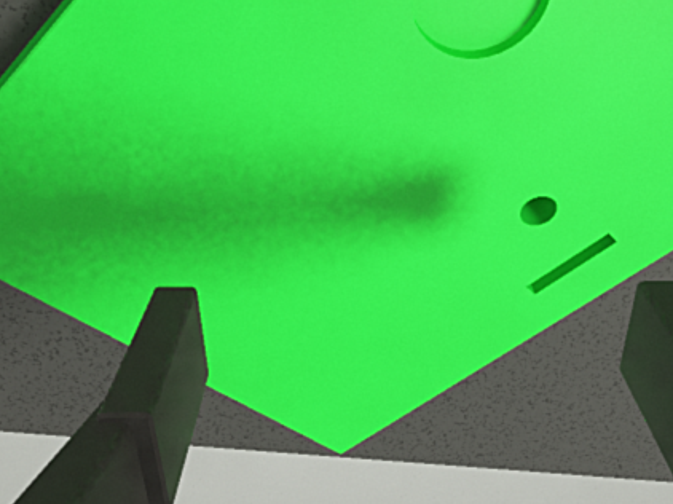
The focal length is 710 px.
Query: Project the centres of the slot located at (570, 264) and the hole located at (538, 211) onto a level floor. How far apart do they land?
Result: Approx. 2.3 cm.
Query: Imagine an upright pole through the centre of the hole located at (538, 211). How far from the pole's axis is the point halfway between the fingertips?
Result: Approx. 4.4 cm.
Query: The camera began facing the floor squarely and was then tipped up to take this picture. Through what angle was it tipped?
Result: Approx. 42°.
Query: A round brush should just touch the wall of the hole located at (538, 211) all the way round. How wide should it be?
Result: Approx. 1.0 cm.
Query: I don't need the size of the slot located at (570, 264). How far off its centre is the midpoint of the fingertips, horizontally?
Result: Approx. 6.4 cm.
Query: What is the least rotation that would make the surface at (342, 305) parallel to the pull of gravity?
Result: Approx. 90°.
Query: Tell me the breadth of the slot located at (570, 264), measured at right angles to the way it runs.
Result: Approx. 0.5 cm.
